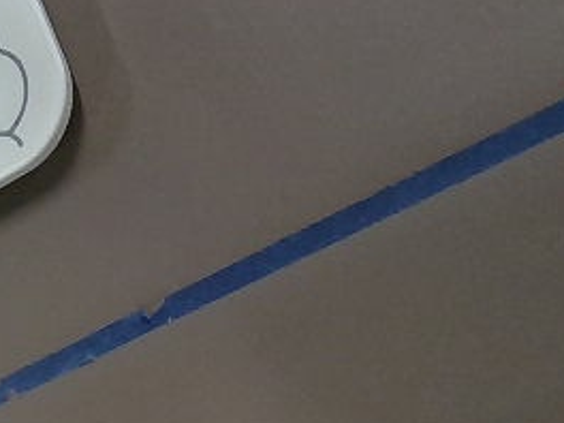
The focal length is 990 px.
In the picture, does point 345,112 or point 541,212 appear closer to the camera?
point 541,212

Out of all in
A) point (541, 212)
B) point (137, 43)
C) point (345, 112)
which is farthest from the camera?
point (137, 43)

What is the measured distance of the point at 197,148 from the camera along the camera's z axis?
0.379 meters

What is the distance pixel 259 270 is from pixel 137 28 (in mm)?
109

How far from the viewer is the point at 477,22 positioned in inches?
14.01

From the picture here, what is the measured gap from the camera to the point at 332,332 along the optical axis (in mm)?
356

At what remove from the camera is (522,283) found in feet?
1.119

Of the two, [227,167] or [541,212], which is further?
[227,167]

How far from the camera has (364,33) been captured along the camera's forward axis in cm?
36.7

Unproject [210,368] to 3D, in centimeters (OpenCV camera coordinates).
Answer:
(-2.7, 5.9, 36.7)

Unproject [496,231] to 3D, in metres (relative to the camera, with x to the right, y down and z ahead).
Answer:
(0.071, 0.007, 0.345)

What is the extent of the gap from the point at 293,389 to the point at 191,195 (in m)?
0.083

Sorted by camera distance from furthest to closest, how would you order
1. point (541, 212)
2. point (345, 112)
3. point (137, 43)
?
point (137, 43) → point (345, 112) → point (541, 212)

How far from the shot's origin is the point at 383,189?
0.357 m

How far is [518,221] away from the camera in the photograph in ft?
1.129

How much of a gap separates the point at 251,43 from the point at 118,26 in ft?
0.187

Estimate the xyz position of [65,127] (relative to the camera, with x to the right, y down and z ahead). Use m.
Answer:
(-0.086, -0.034, 0.389)

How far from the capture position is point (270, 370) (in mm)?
361

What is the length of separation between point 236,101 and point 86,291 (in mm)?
95

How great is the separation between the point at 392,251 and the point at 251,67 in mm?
88

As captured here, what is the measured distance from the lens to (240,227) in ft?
1.215

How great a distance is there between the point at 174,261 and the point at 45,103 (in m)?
0.085
